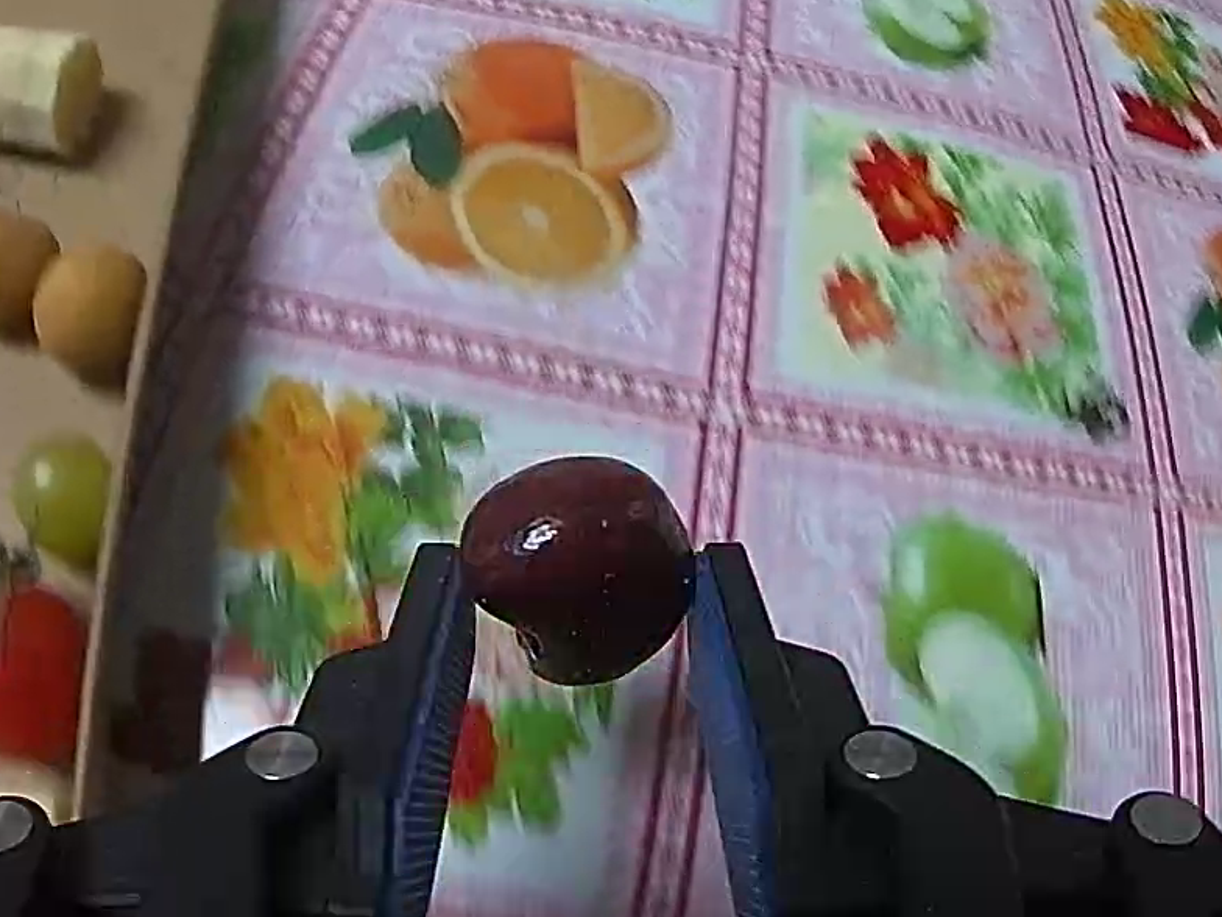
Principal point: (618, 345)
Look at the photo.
**Question:** Taking the camera as the origin, where is the green grape? Express it as x, y, z in millimetres along x forward, y left, z up.
**Answer:** (160, 96, -32)

